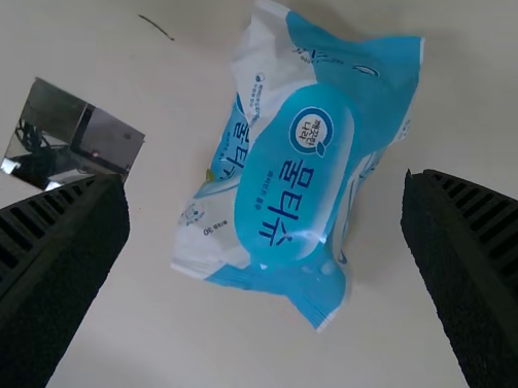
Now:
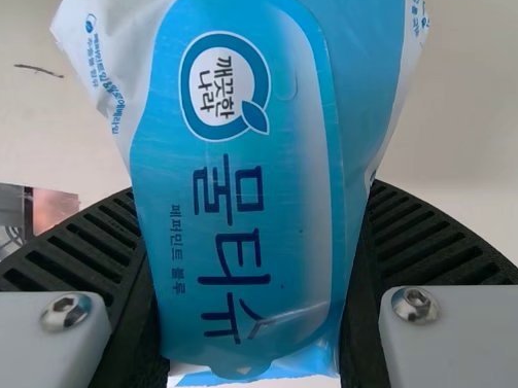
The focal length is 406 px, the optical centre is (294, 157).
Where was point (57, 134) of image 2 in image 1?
[149, 82]
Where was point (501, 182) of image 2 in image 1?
hidden
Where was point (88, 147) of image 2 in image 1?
[170, 102]
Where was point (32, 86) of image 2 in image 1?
[145, 37]
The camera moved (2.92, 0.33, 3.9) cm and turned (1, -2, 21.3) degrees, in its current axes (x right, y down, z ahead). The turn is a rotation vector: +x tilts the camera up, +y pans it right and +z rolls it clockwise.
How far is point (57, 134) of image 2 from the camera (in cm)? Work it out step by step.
In image 1: (149, 82)
Lens distortion: small
Corrected for the turn = (149, 82) rotated by (-1, 2, -21.3) degrees = (149, 144)
Parallax in x = 149 - 57 = 92 px
Pixels from centre = 149 - 294 = -145 px
Depth = (focal length × move right - pixels from centre × move ahead) / parallax = (406 × 2.92 - (-145) × 3.9) / 92 = (1185.52 - (-565.5)) / 92 = 1751.02 / 92 = 19.0 cm
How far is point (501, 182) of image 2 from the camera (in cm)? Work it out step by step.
In image 1: hidden, so can't triangulate
Depth ≈ 18.1 cm
